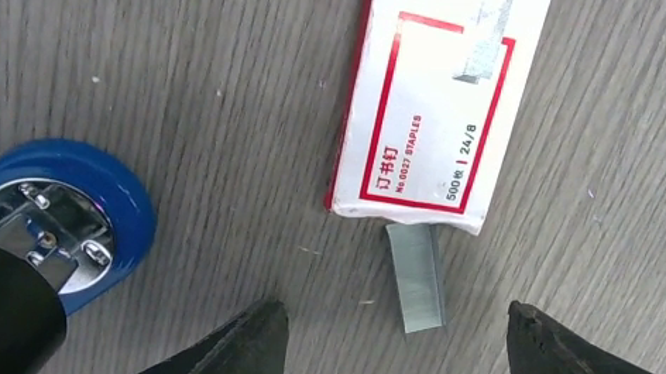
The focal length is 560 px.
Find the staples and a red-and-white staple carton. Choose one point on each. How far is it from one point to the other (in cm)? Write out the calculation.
Staples: pixel (418, 274), depth ≈ 15.5 cm
Red-and-white staple carton: pixel (446, 74), depth ≈ 12.1 cm
Gap across the image ≈ 4.6 cm
Depth gap = 15.5 - 12.1 = 3.4 cm
Total distance = √(gap across the image² + depth gap²) = √(4.6² + 3.4²) = 5.7 cm
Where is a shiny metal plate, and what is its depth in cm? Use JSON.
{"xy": [52, 219], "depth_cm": 12.1}
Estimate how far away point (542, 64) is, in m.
0.137
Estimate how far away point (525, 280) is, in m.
0.163
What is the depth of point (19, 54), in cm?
11.5
